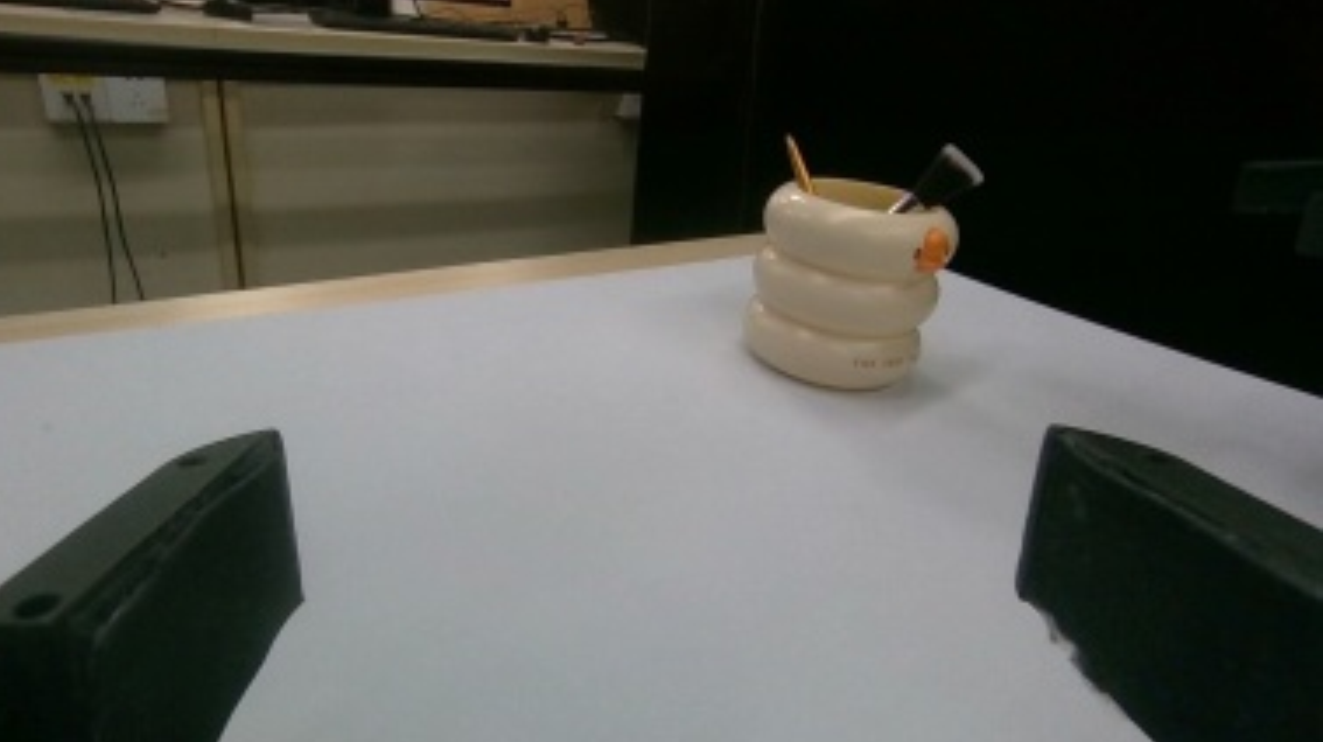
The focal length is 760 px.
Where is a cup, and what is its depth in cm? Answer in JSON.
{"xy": [852, 257], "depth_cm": 38.2}
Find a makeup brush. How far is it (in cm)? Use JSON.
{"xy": [953, 173], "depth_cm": 39.5}
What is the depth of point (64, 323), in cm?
44.4
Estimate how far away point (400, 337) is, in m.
0.422
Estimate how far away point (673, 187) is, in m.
1.528
